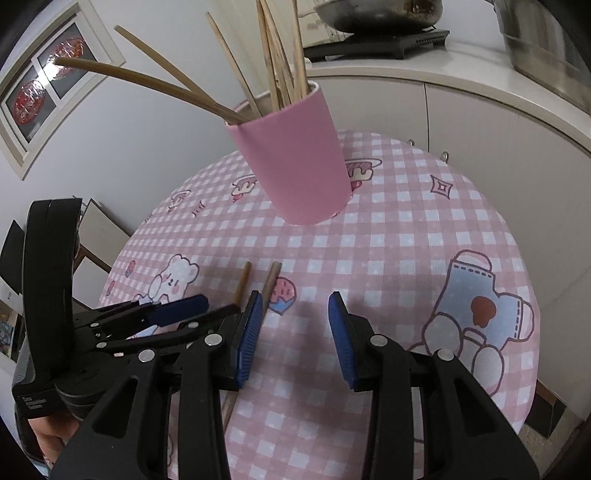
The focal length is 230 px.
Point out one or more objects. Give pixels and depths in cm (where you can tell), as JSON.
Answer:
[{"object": "hob", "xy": [394, 45]}, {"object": "pink cup", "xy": [295, 166], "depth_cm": 15.8}, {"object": "chopsticks", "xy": [271, 282], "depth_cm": 18.0}]

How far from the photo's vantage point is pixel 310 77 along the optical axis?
38.3 cm

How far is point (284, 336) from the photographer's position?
0.153 m

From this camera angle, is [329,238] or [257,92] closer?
[329,238]

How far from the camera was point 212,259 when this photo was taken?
0.752 ft

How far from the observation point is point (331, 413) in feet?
0.357

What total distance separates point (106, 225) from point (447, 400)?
1.506 m

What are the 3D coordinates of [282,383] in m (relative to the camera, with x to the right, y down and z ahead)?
(-0.008, 0.095, 0.132)

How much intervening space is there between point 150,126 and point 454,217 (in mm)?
1567

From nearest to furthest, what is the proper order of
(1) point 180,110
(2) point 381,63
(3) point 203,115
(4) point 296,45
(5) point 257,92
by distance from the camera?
(4) point 296,45, (2) point 381,63, (1) point 180,110, (3) point 203,115, (5) point 257,92

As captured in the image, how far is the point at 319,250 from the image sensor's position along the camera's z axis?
0.611ft

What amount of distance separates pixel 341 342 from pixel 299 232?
0.129m

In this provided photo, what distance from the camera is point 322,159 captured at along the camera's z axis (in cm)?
16.2

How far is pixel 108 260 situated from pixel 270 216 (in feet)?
3.507

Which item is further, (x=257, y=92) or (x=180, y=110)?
(x=257, y=92)

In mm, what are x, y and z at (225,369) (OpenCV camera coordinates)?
(-24, 44, 67)

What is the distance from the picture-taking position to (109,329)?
0.110 m

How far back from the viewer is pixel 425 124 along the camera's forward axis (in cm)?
28.2
